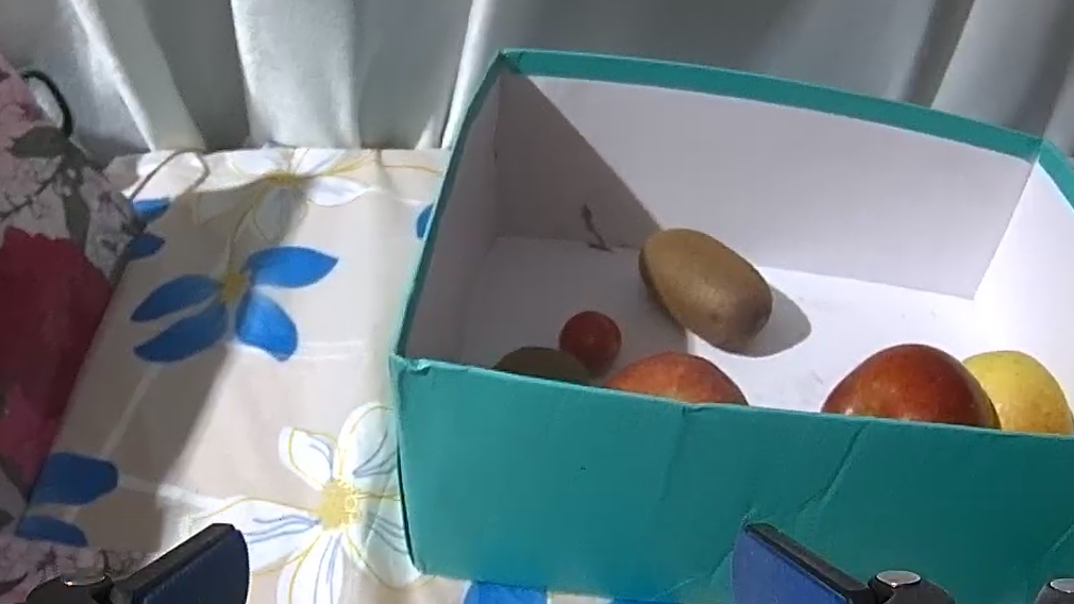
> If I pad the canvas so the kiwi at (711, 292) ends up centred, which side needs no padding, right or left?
Left
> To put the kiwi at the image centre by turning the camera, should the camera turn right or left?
Right
